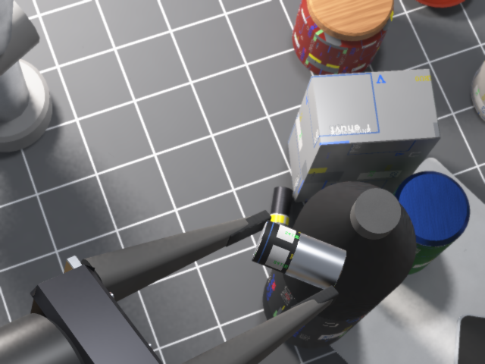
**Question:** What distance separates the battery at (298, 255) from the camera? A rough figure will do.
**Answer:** Approximately 589 millimeters.

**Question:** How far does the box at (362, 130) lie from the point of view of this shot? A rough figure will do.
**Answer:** Approximately 826 millimeters.

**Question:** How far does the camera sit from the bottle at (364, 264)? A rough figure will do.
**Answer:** Approximately 685 millimeters.

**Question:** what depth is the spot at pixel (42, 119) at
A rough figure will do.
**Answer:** Approximately 950 millimeters.

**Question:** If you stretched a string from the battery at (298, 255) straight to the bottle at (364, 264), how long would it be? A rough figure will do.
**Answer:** Approximately 109 millimeters.

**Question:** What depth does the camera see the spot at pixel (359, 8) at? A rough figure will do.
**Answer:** Approximately 932 millimeters.

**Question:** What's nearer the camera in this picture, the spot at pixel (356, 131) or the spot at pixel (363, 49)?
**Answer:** The spot at pixel (356, 131).

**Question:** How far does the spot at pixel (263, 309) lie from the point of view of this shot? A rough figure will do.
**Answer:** Approximately 945 millimeters.

